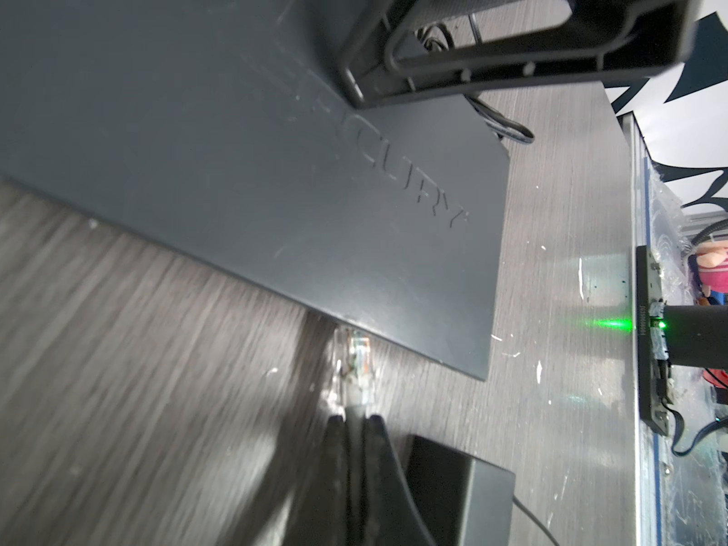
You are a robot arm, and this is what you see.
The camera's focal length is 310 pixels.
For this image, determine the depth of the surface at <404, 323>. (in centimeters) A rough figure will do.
10
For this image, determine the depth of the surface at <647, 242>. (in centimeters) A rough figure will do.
44
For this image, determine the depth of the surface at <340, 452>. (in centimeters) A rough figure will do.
8
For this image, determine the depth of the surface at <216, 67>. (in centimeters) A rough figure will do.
7
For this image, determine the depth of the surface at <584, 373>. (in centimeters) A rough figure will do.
25
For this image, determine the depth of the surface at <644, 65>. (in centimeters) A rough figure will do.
7
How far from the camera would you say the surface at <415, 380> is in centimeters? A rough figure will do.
13
